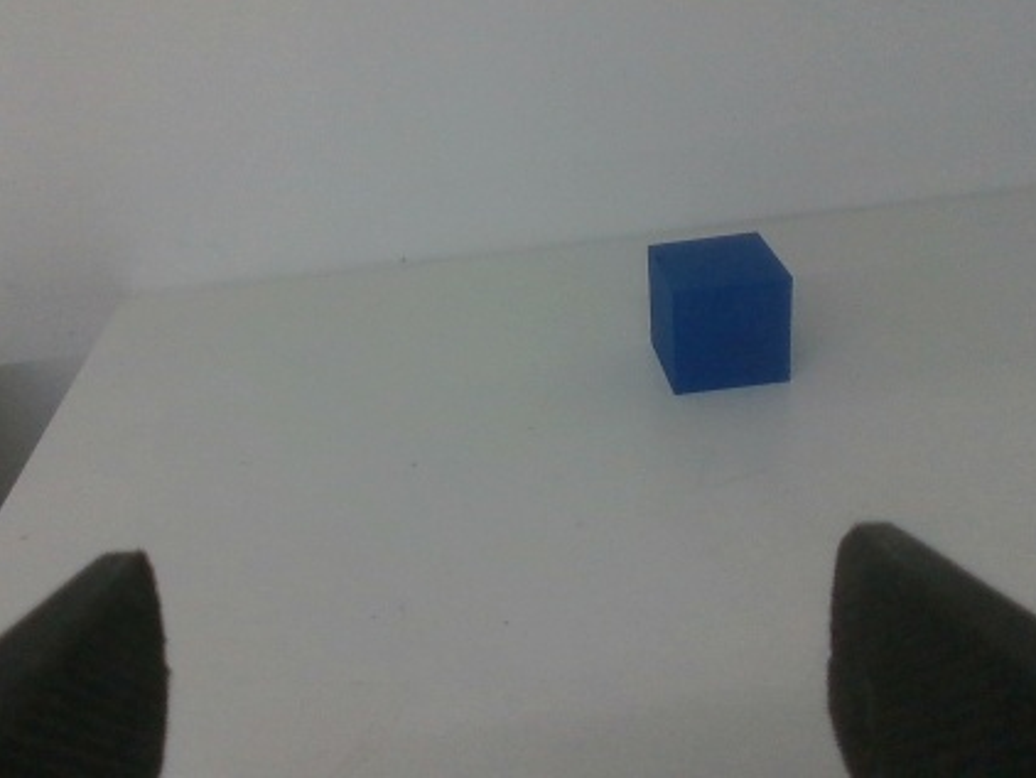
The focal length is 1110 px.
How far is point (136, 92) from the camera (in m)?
0.611
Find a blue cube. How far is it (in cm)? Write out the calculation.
Pixel: (718, 276)
Edge pixels: (713, 240), (731, 386)
Size in pixels = √((731 - 713)² + (386 - 240)²) = 147 px
Actual size ≈ 6.7 cm
Depth = focal length × actual size / size in pixels = 1110 × 6.7 / 147 = 50.6 cm
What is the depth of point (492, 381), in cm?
52.8
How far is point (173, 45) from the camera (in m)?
0.599
